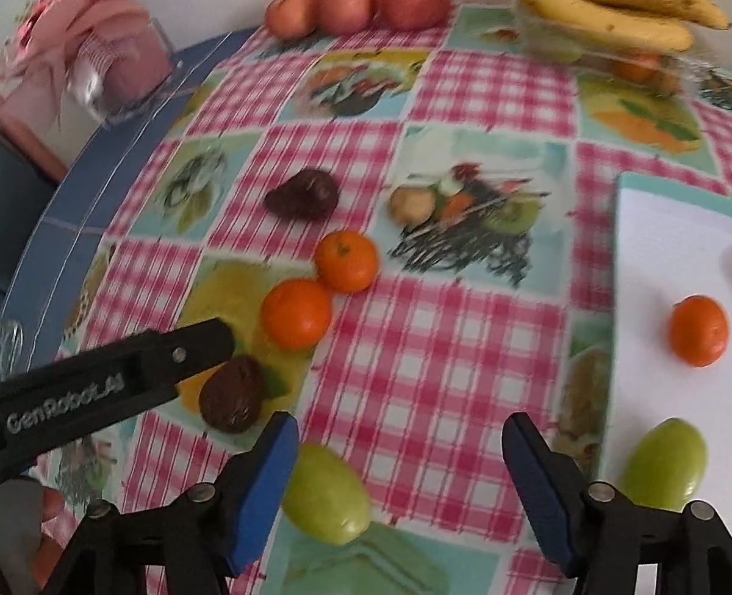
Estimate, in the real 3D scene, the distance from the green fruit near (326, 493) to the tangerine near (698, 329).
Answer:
About 18.9 cm
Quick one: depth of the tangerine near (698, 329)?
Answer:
About 12.4 cm
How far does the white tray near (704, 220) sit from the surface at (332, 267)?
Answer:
About 23.5 cm
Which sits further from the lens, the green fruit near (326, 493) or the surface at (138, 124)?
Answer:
The surface at (138, 124)
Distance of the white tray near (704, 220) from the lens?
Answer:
About 16.0 cm
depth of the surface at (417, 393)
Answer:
About 18.3 cm
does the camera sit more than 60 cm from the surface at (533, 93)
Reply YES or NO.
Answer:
NO
